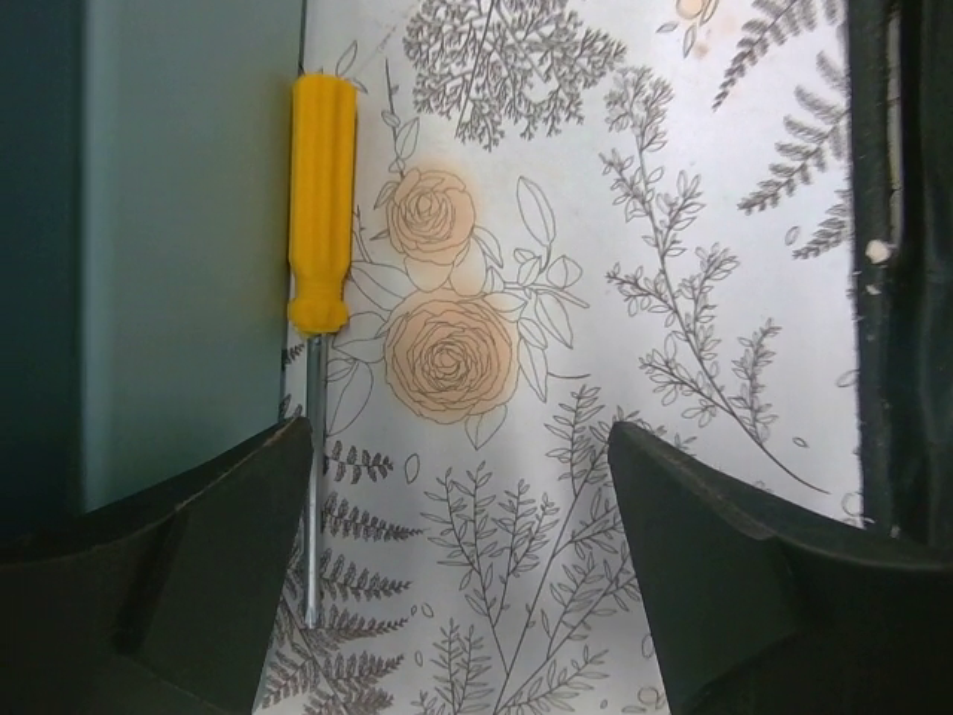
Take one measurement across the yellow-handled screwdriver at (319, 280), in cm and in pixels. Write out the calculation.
True size ~ 16.4 cm
Opposite edges: (310, 627), (325, 75)
Apparent size = sqrt((325 - 310)**2 + (627 - 75)**2) = 552 px
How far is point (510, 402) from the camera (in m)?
0.172
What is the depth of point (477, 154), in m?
0.165
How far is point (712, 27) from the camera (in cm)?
15.4
